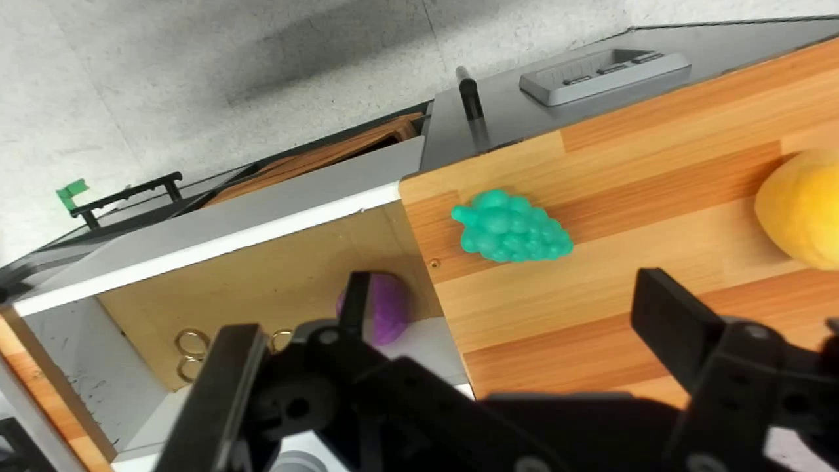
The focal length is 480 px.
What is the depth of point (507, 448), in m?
0.072
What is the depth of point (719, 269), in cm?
31.6
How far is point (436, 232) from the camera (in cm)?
32.1
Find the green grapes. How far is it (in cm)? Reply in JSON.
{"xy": [514, 227], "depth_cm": 27.7}
